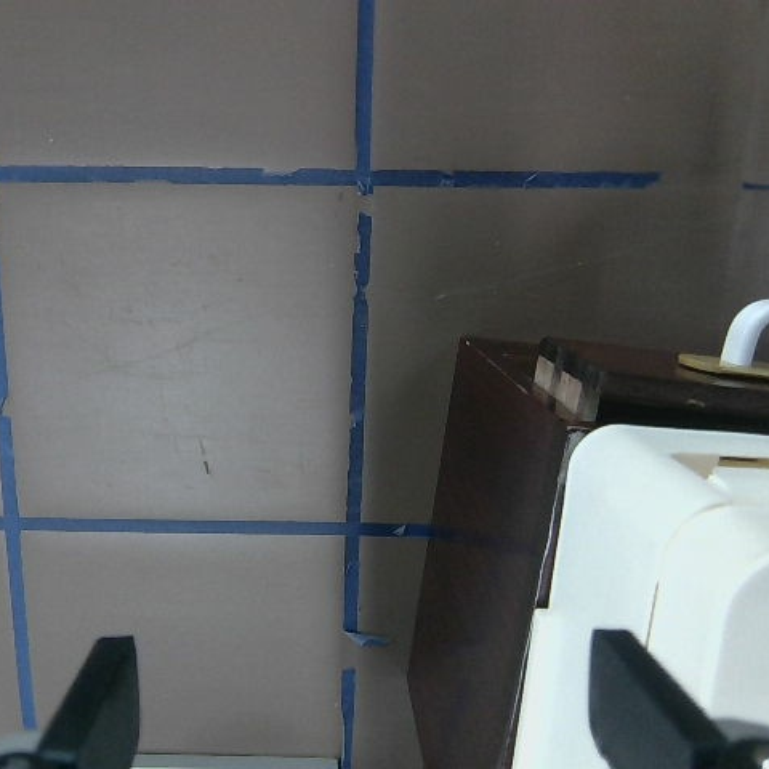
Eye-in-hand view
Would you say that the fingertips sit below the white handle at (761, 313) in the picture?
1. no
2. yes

2

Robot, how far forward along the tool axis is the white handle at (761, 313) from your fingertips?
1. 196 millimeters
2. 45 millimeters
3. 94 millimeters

1

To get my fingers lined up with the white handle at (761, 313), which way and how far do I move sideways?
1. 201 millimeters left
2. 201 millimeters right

2

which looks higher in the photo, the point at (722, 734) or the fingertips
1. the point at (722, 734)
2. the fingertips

2

